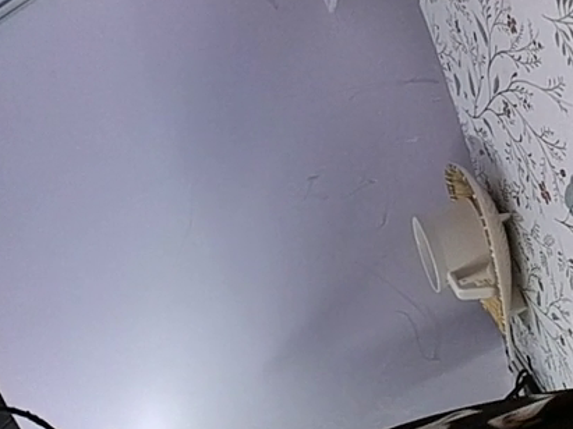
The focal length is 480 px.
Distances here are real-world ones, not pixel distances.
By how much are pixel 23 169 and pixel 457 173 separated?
0.651 metres

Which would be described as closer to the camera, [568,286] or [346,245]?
[568,286]

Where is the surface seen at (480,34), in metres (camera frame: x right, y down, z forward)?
(0.156, -0.147, 0.344)

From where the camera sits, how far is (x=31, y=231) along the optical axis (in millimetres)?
710

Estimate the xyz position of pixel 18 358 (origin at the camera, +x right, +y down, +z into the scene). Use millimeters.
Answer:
(-493, 263, 753)

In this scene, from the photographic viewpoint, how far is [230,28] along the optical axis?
62.0 centimetres

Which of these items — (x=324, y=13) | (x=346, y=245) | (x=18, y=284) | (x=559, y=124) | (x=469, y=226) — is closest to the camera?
(x=559, y=124)

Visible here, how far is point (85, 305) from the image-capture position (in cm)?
71.7

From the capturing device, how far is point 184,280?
690 millimetres

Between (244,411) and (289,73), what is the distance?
51.9 centimetres

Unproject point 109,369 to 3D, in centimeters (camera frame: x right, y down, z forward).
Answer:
(-29.8, 25.9, 73.1)

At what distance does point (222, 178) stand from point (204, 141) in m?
0.059

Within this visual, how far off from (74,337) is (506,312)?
25.88 inches

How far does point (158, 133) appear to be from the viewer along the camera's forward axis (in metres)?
0.658

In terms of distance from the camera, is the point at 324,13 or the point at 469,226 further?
the point at 324,13

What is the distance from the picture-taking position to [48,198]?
697mm

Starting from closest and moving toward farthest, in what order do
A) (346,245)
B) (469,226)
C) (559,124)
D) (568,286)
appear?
(559,124) < (568,286) < (469,226) < (346,245)

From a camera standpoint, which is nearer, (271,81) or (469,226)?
(469,226)

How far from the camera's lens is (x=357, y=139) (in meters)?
0.626

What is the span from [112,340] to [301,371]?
1.014ft

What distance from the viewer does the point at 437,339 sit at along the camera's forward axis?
0.661 meters

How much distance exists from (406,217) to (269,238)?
0.191m

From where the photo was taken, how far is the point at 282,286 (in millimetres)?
675
